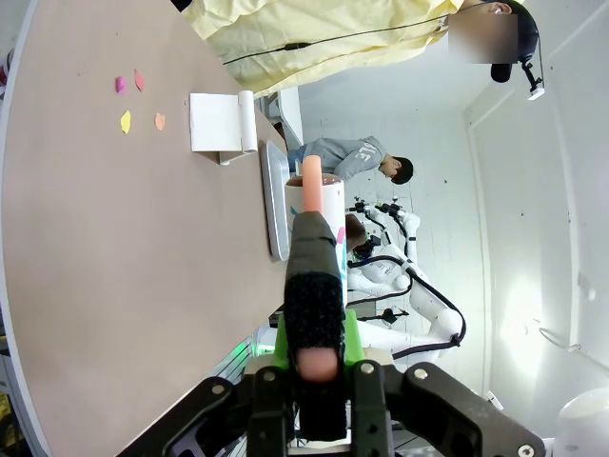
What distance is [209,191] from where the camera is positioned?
1.893 feet

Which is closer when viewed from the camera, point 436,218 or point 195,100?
point 195,100

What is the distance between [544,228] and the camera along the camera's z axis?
7.528 feet

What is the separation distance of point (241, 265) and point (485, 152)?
3382 millimetres

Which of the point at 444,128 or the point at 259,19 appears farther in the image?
the point at 444,128

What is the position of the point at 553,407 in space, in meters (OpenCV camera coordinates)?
(1.974, 1.317, 2.087)

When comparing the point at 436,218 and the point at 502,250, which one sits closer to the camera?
the point at 502,250

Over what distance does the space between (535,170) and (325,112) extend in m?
2.438

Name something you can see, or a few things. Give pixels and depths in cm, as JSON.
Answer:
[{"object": "table", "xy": [96, 239], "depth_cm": 29.0}]

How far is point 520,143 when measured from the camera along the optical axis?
2476 millimetres

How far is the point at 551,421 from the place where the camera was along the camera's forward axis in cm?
208.0

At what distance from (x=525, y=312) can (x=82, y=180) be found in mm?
3325

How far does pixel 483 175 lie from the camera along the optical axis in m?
3.373

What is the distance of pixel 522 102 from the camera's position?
2.296 m

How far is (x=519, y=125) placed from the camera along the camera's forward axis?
2.453 m

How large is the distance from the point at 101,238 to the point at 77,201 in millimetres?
48

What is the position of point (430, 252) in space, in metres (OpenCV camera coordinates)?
(1.336, 0.071, 3.691)

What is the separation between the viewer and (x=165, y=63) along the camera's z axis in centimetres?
42.3
